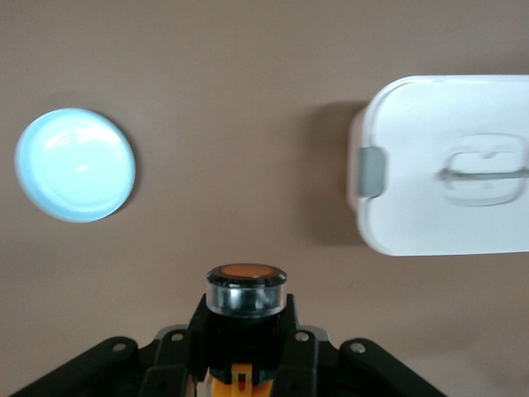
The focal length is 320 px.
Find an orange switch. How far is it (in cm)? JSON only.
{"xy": [245, 287], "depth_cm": 12.7}
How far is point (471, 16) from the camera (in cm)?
51.3
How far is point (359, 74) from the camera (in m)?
0.527
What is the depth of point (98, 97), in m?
0.517
